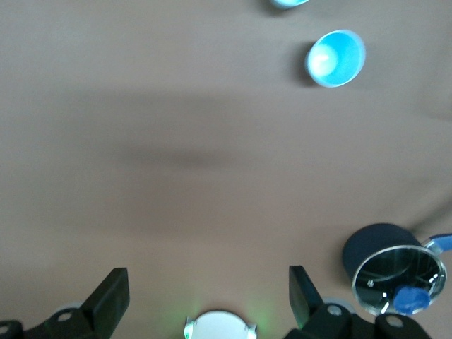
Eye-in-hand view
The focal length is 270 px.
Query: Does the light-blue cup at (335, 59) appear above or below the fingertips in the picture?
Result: above
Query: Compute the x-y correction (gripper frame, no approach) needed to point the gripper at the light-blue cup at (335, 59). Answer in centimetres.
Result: right: 19.8 / up: 21.3
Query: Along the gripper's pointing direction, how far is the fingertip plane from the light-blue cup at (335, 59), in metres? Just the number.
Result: 0.326
